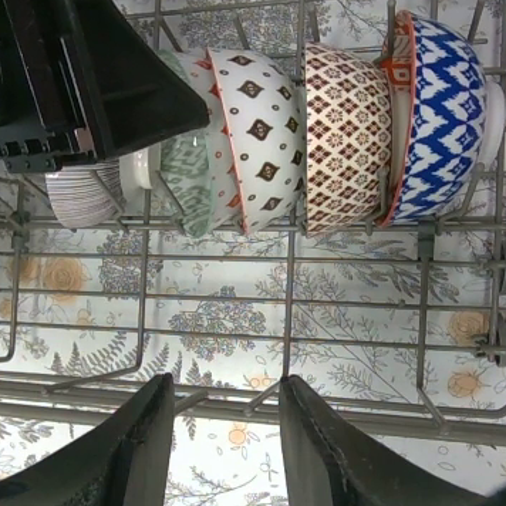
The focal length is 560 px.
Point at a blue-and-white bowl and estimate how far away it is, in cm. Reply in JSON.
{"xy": [442, 73], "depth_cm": 26.3}
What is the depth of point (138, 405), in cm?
10.8
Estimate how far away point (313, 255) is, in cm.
41.5
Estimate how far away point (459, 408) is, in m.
0.385
